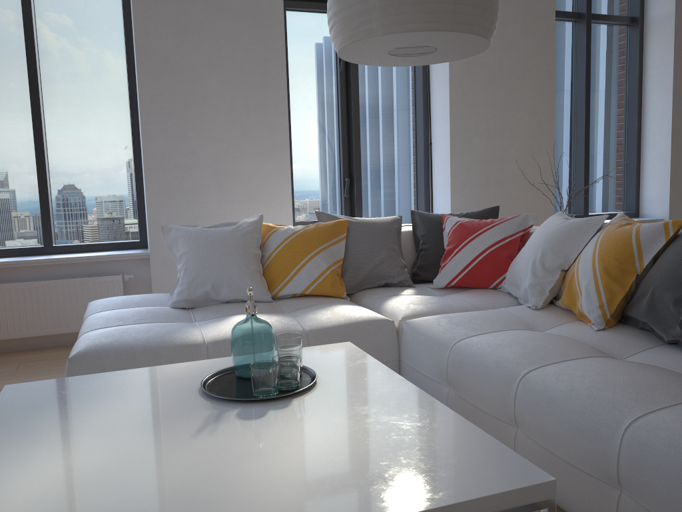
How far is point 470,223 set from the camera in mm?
3246

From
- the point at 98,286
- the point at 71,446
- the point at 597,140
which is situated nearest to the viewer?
the point at 71,446

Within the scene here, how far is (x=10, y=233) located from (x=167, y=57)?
163cm

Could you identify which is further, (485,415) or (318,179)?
(318,179)

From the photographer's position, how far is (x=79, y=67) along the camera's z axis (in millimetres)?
4132

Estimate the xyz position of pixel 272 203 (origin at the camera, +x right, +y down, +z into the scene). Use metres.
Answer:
(-0.49, -0.37, 4.21)

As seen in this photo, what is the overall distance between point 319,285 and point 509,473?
1.96 metres

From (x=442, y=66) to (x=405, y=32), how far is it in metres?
3.00

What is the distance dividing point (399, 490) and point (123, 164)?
3.79 meters

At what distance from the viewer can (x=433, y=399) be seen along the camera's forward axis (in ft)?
4.97

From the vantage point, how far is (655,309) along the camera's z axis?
6.69 feet

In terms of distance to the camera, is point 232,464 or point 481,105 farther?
point 481,105

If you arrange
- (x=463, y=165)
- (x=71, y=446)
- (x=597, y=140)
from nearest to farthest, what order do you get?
(x=71, y=446) → (x=463, y=165) → (x=597, y=140)

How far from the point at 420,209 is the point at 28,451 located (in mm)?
4110

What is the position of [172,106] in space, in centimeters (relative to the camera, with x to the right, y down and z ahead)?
(-112, -99, 392)

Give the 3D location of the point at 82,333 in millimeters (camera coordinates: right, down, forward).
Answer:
(-1124, 335, 2573)

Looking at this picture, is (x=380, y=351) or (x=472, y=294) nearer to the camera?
(x=380, y=351)

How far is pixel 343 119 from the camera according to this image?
477 centimetres

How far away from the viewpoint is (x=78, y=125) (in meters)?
4.17

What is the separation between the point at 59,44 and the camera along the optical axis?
4077mm

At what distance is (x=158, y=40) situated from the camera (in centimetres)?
386

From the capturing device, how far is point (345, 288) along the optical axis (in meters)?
3.08

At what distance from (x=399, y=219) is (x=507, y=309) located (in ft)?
3.62
